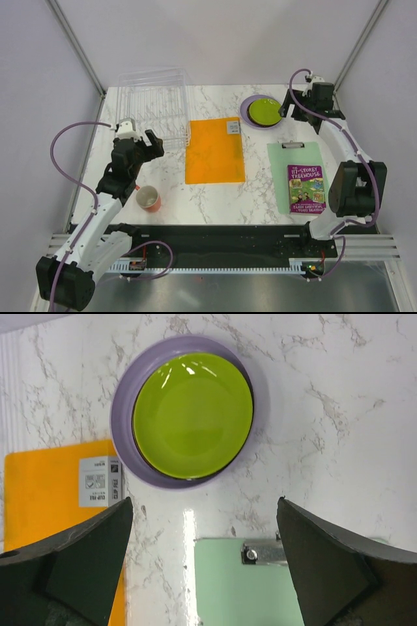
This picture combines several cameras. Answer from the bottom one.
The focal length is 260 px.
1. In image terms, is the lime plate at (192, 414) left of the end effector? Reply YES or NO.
YES
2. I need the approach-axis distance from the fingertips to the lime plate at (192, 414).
approximately 7.2in
